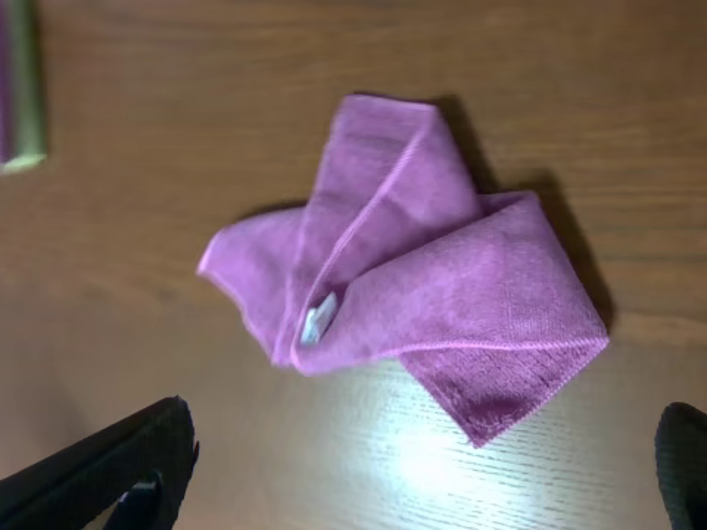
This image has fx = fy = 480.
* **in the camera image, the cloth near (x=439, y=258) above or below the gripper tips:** above
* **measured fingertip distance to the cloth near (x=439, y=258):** 16 centimetres
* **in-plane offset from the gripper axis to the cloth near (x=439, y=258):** right 1 centimetre, then down 3 centimetres
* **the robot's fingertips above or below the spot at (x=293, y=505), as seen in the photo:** above
